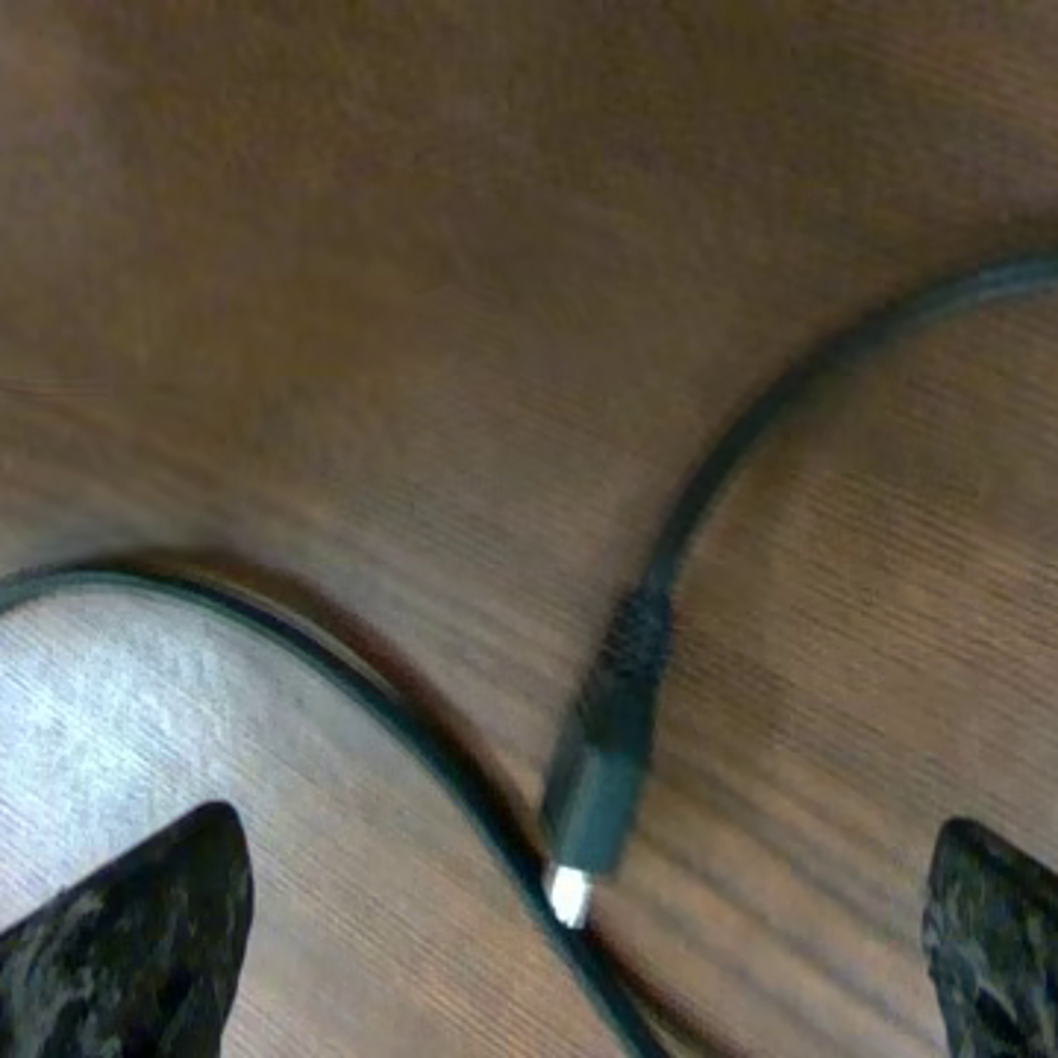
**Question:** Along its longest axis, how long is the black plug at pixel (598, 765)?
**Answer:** The physical length of the black plug at pixel (598, 765) comes to roughly 0.057 m.

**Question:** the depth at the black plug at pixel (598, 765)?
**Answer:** The camera is separated from the black plug at pixel (598, 765) by 0.145 m.

